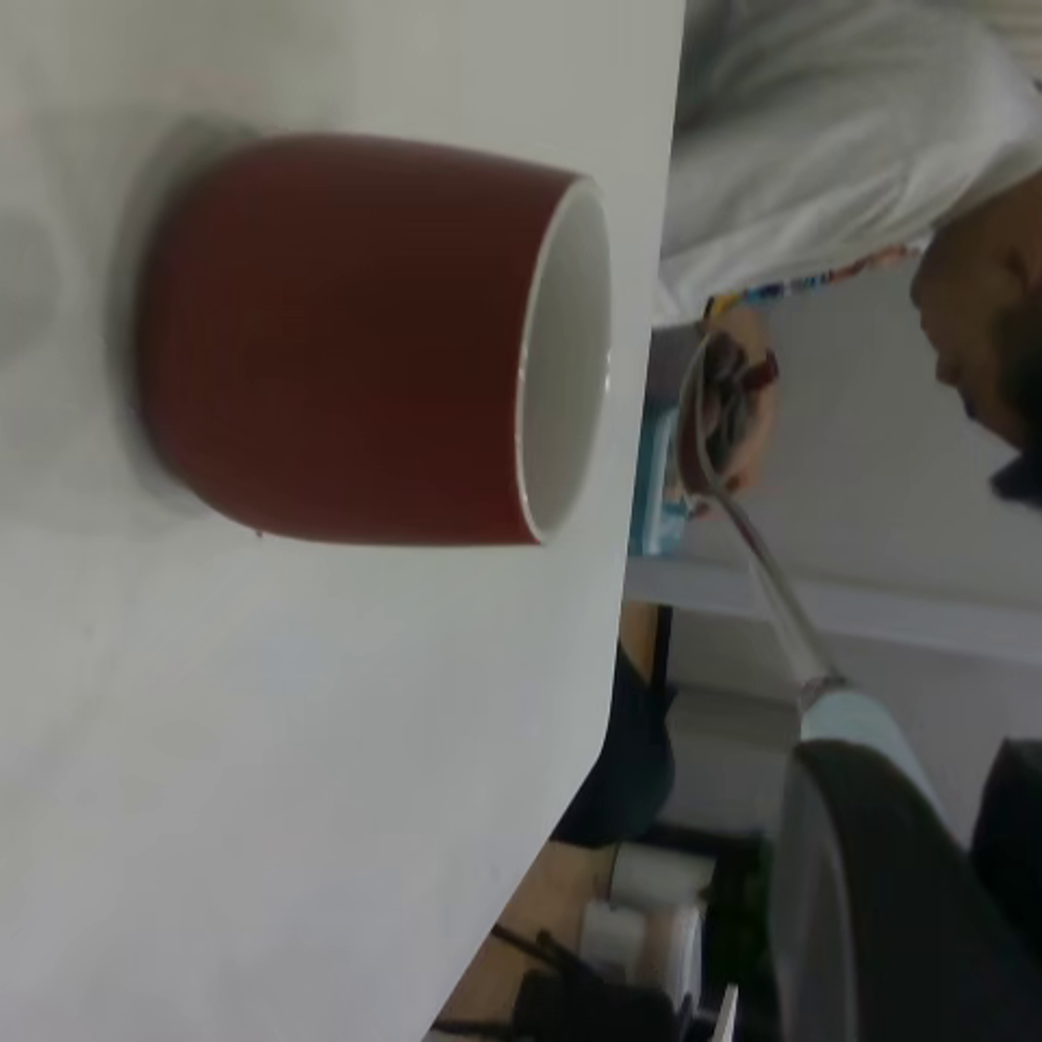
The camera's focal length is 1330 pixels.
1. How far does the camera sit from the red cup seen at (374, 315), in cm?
25.6cm
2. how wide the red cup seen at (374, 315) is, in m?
0.111m
